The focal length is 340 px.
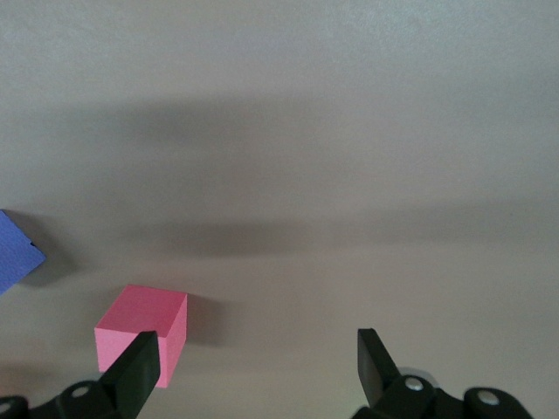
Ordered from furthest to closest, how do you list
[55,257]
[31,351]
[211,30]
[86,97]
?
[31,351] → [55,257] → [86,97] → [211,30]

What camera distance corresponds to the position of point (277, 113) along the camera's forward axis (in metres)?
0.250

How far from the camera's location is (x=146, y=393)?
13.5cm

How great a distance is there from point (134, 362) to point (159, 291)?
20.9cm

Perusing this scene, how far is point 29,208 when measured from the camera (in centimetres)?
29.5

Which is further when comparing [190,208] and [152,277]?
[152,277]

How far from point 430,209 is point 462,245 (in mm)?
47

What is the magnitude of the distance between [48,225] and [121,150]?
108 millimetres

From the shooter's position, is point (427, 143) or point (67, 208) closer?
point (427, 143)

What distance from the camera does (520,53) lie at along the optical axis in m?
0.226

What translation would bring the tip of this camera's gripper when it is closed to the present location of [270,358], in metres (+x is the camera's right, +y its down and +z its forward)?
(-0.001, 0.095, 0.190)

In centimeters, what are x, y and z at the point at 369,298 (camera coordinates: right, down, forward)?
(8.3, 8.2, 31.6)

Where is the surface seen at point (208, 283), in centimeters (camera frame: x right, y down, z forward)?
(-6.9, 6.8, 31.9)

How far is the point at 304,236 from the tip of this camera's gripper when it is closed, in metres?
0.137

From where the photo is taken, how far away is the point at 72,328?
35.3 centimetres

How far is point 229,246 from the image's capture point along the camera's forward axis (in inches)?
11.83

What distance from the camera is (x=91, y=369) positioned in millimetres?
376

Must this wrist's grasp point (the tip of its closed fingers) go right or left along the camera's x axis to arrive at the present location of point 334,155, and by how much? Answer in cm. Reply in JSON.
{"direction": "right", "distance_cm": 5.2}

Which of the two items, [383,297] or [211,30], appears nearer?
[211,30]

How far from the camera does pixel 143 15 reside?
0.745ft

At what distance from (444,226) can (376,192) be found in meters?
0.066

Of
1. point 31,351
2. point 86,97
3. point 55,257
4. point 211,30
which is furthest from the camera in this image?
point 31,351

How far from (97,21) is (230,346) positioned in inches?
12.02

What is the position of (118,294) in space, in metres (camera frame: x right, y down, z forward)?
(-0.161, 0.083, 0.331)

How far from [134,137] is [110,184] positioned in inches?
1.90

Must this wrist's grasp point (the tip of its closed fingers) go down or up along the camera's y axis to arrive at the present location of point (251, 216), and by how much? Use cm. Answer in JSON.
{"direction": "up", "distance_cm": 5.5}

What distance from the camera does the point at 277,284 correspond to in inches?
12.39
